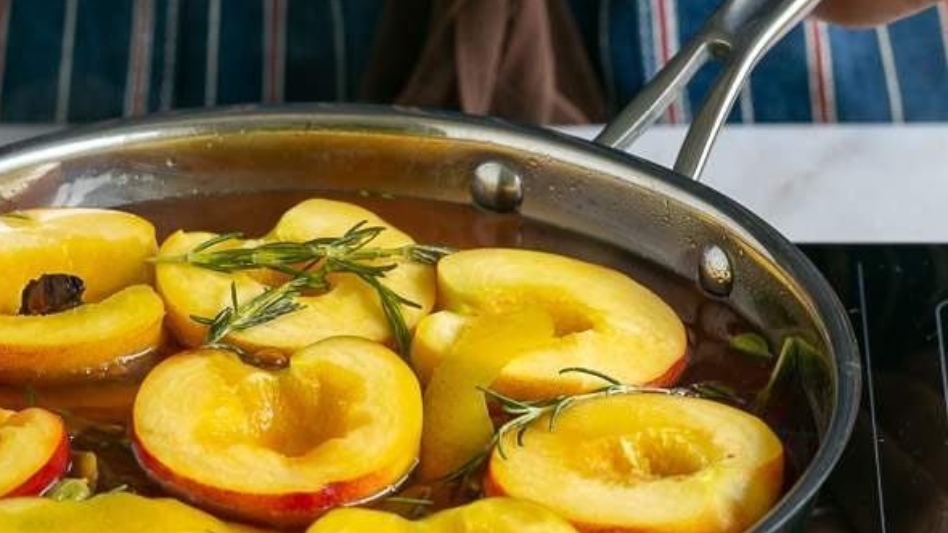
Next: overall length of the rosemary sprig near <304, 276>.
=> about 7.7 centimetres
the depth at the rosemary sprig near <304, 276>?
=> about 81.6 centimetres
